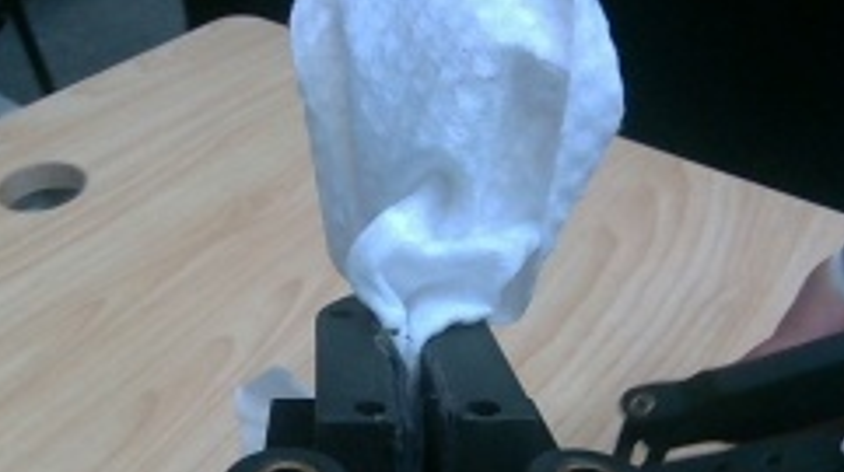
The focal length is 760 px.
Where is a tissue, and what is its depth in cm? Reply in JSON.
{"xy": [453, 50], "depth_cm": 9.6}
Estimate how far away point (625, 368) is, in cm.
32.2
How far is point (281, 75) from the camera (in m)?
0.516
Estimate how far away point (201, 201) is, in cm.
41.0
